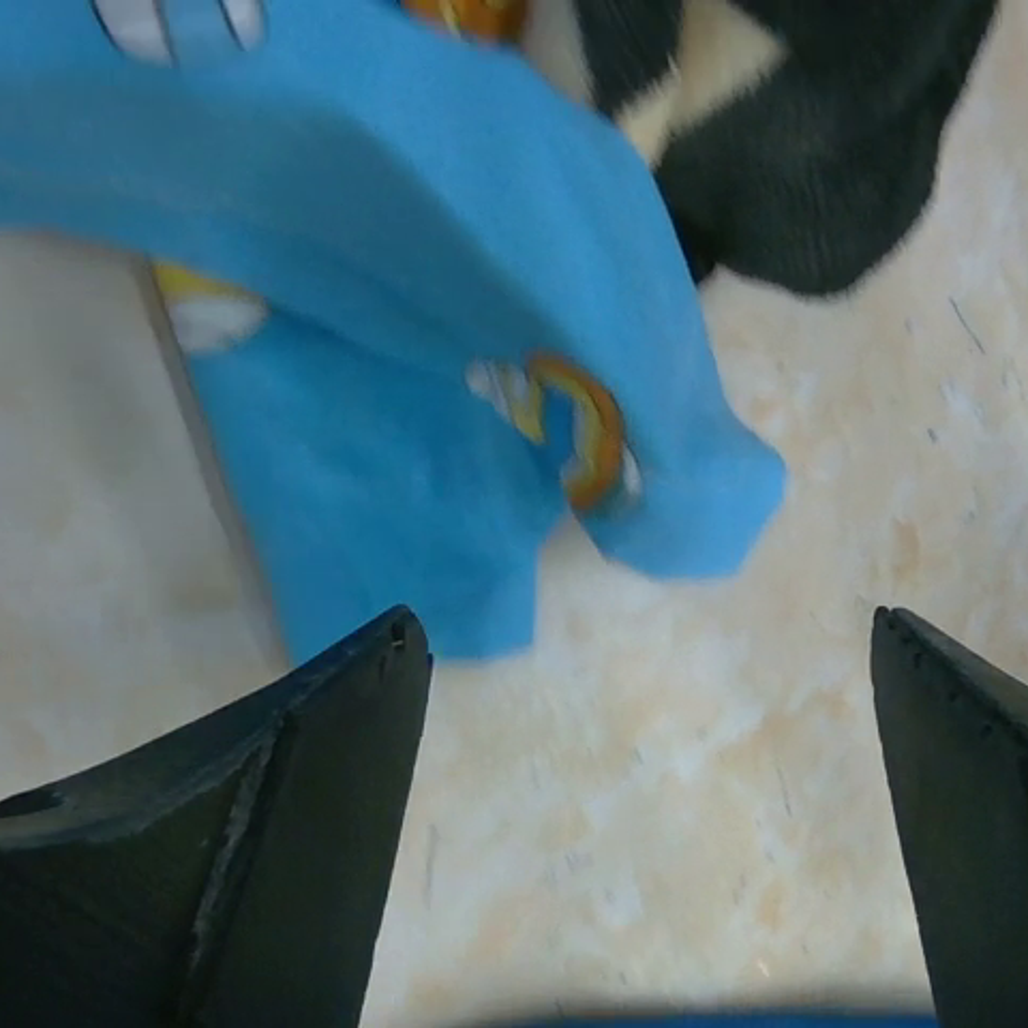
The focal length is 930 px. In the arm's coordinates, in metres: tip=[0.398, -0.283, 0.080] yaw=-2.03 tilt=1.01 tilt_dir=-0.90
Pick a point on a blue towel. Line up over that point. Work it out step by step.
Blue towel: at (459, 219)
Where the gripper would land: (506, 608)
Error right in the image ≈ -0.037 m
Error up in the image ≈ 0.057 m
Image right, in the arm's axes = (cos(yaw), sin(yaw)) = (cos(-2.03), sin(-2.03)) = (-0.443, -0.896)
Image up, in the arm's axes = (-sin(yaw), cos(yaw)) = (0.896, -0.443)
Move = error right × image right + error up × image up = -0.037 × (-0.443, -0.896) + 0.057 × (0.896, -0.443) = (0.067, 0.008) m
New position = tip + move = (0.398, -0.283) + (0.067, 0.008) = (0.465, -0.275) m
Length of the move = √(0.067² + 0.008²) = 0.067 m
Lined up before moving (within 0.02 m)? 0.067 ≥ 0.02, so no
